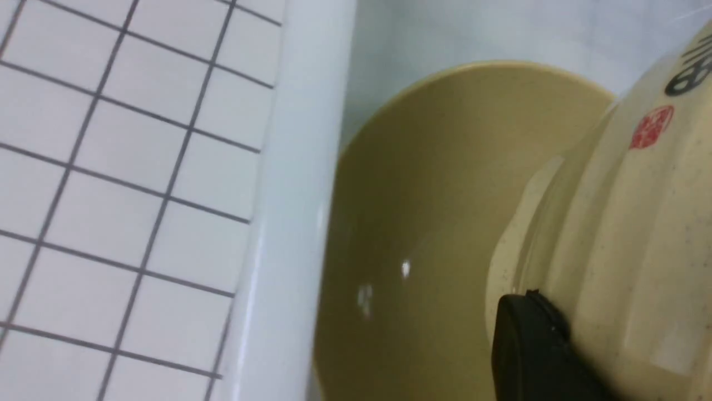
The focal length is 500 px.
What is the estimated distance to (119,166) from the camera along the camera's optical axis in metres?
0.27

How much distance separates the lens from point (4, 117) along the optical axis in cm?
25.5

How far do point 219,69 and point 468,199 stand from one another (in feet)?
0.53

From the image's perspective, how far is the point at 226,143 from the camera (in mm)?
289

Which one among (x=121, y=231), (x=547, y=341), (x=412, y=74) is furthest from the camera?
(x=412, y=74)

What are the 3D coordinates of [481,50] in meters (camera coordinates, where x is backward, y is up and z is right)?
(-0.355, 0.110, 0.087)

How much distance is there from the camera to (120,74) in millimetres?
275

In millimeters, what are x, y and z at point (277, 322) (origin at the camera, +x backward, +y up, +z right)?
(-131, -30, -21)

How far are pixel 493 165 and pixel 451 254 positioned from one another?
5.3 centimetres

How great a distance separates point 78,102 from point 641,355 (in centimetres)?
28.0

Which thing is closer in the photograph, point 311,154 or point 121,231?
point 311,154

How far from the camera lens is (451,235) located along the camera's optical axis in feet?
0.90

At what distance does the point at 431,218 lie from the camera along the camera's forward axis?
0.870 ft

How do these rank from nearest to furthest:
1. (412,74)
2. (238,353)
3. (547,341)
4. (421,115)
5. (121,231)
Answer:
(547,341) → (238,353) → (421,115) → (121,231) → (412,74)

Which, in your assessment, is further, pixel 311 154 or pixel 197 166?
pixel 197 166

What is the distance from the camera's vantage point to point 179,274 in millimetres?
268

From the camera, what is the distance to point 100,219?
261mm

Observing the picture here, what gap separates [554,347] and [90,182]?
246 millimetres

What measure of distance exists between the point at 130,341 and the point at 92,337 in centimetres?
1.8

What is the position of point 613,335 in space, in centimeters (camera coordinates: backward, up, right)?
(-8.6, -2.2, 4.4)

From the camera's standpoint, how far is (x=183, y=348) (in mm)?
262

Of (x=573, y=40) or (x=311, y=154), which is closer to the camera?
(x=311, y=154)

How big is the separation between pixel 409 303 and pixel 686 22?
0.36 m
